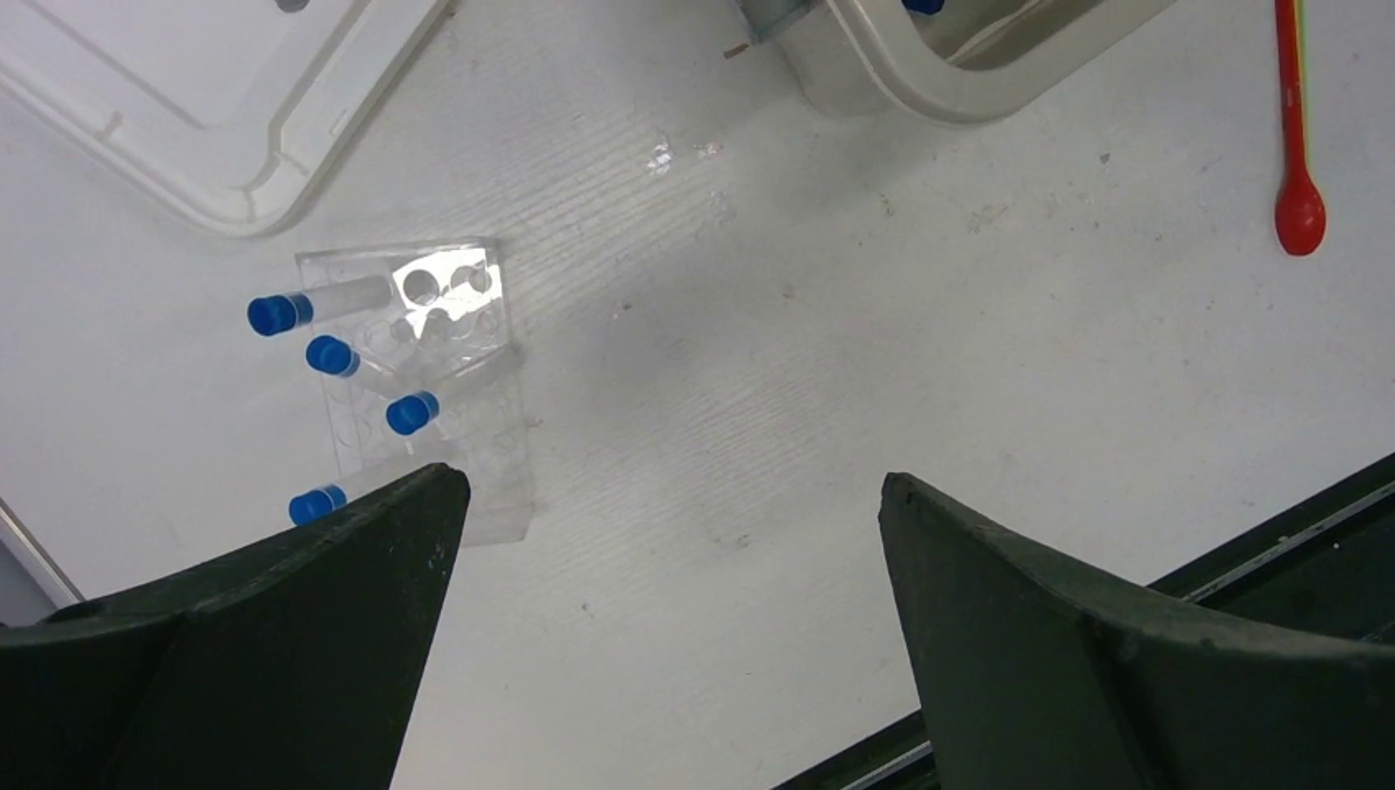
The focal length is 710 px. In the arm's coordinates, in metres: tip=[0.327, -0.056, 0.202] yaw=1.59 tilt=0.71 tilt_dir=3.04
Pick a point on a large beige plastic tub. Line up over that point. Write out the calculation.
Large beige plastic tub: pixel (922, 73)
Spot straight below the gripper: (645, 367)
Gap right in the picture ≈ 0.070 m
Gap up in the picture ≈ 0.097 m
Picture right, in the arm's axes = (cos(yaw), sin(yaw)) = (cos(1.59), sin(1.59)) = (-0.019, 1.000)
Picture up, in the arm's axes = (-sin(yaw), cos(yaw)) = (-1.000, -0.019)
Move = gap right × picture right + gap up × picture up = 0.070 × (-0.019, 1.000) + 0.097 × (-1.000, -0.019) = (-0.098, 0.068) m
Goal = tip + move = (0.327, -0.056) + (-0.098, 0.068) = (0.229, 0.012) m
Length of the move = √((-0.098)² + 0.068²) = 0.119 m
Lined up to begin with (within 0.02 m)? 0.119 ≥ 0.02, so no
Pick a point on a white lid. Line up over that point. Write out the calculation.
White lid: pixel (211, 91)
Spot straight below the gripper: (645, 367)
Gap right in the picture ≈ -0.183 m
Gap up in the picture ≈ 0.120 m
Picture right, in the arm's axes = (cos(yaw), sin(yaw)) = (cos(1.59), sin(1.59)) = (-0.019, 1.000)
Picture up, in the arm's axes = (-sin(yaw), cos(yaw)) = (-1.000, -0.019)
Move = gap right × picture right + gap up × picture up = -0.183 × (-0.019, 1.000) + 0.120 × (-1.000, -0.019) = (-0.117, -0.185) m
Goal = tip + move = (0.327, -0.056) + (-0.117, -0.185) = (0.210, -0.241) m
Length of the move = √((-0.117)² + (-0.185)²) = 0.219 m
Lined up to begin with (within 0.02 m)? 0.219 ≥ 0.02, so no
